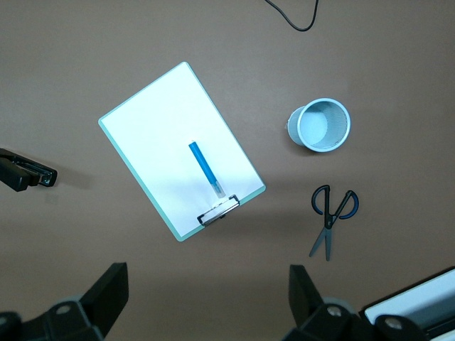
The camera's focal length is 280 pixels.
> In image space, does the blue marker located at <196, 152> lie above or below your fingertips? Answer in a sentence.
In the shot, the blue marker located at <196, 152> is above the fingertips.
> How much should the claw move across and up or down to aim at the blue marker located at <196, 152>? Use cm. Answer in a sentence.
To line the gripper up with the blue marker located at <196, 152>, it should move 5.1 cm left and 5.3 cm up.
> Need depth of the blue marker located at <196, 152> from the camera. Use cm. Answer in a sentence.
The distance between the lens and the blue marker located at <196, 152> is 55.6 cm.
